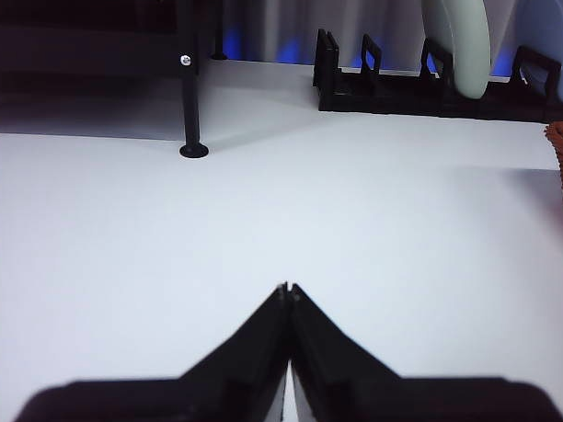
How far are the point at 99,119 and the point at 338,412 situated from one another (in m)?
0.50

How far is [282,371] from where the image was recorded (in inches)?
4.44

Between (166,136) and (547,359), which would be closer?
(547,359)

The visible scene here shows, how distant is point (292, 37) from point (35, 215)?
545 millimetres

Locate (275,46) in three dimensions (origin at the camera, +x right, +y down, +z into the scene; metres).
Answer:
(-0.010, -0.287, 0.731)

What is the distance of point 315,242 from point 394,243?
0.207 ft

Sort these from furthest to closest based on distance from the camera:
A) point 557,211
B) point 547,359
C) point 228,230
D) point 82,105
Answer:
1. point 82,105
2. point 557,211
3. point 228,230
4. point 547,359

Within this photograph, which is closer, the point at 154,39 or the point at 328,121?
the point at 154,39

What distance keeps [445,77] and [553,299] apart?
35.4cm

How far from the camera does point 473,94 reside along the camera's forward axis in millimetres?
547

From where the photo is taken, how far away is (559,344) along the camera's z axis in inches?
10.03

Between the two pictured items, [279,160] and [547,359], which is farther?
[279,160]

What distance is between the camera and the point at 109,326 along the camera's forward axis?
9.82 inches

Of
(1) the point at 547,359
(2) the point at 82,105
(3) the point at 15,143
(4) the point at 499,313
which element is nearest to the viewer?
(1) the point at 547,359

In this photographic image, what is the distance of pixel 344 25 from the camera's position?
2.338 ft

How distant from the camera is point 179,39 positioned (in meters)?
0.35

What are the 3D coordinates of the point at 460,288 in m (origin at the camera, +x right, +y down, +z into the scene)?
(0.125, 0.054, 0.291)

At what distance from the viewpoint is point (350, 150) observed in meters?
0.46

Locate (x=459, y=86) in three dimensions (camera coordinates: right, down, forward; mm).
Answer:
(232, -162, 545)

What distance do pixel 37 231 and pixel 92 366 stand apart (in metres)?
0.14

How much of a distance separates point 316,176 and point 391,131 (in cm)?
15.8

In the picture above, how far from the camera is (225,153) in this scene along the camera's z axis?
44.1cm

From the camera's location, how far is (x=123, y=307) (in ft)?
0.86
